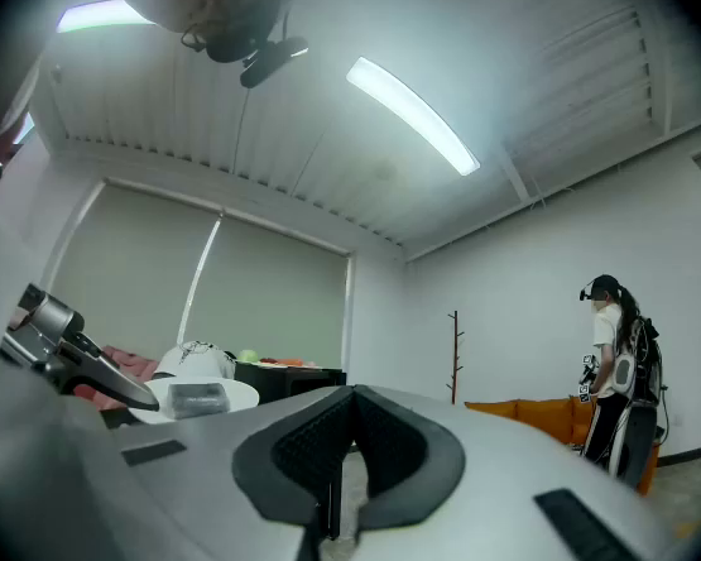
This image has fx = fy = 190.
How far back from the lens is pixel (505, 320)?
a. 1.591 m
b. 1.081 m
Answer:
a.
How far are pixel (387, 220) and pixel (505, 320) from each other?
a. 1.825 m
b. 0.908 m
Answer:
a.
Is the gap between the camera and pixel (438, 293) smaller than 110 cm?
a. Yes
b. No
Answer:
b.
